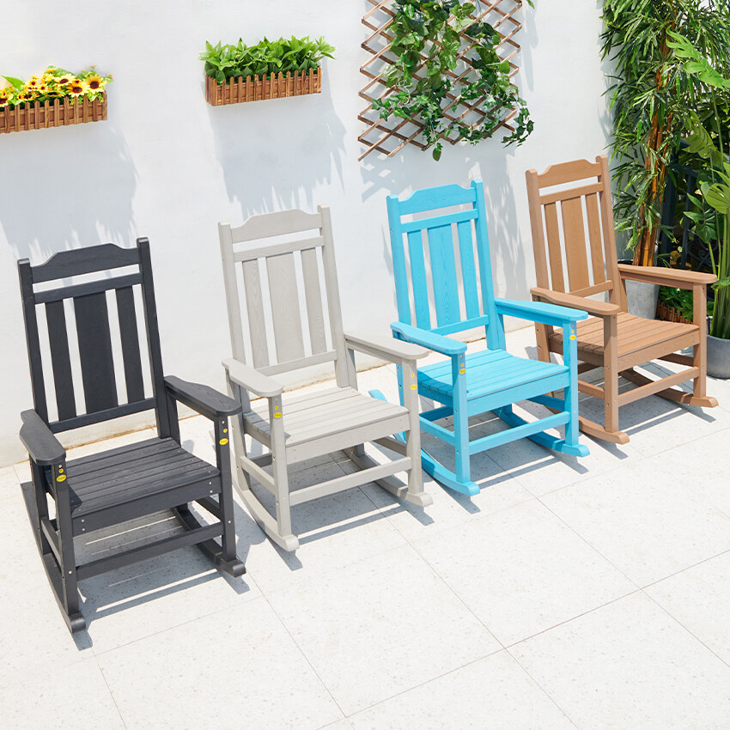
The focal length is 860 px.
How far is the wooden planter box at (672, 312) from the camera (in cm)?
462.9
